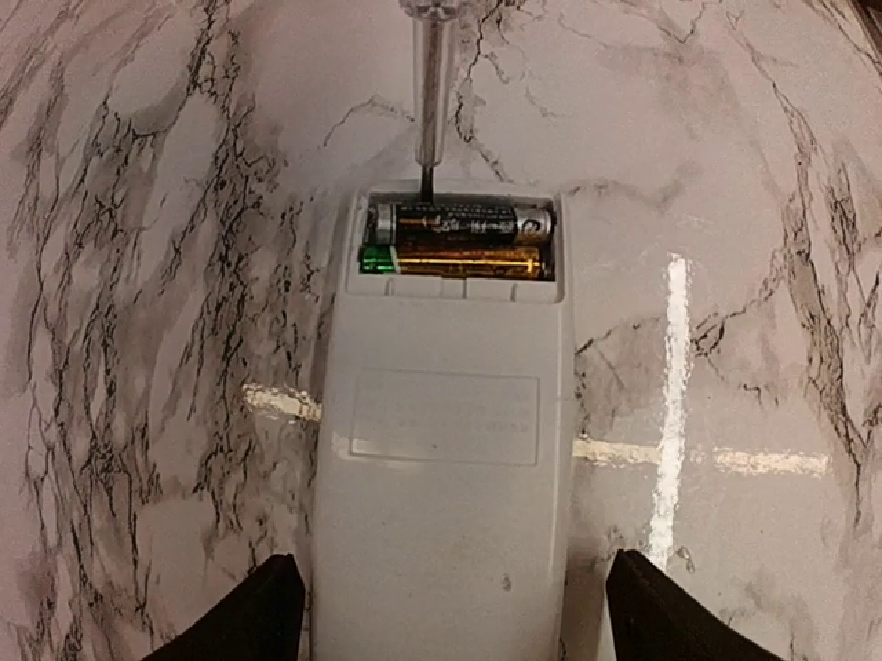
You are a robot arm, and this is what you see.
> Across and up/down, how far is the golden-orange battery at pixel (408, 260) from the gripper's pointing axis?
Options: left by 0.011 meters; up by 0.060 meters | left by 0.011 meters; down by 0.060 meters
left by 0.011 meters; up by 0.060 meters
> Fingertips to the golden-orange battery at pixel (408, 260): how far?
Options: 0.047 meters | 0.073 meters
0.073 meters
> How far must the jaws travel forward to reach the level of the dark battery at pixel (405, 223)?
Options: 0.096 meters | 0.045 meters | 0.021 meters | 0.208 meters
0.045 meters
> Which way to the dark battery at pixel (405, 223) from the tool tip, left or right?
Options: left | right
left
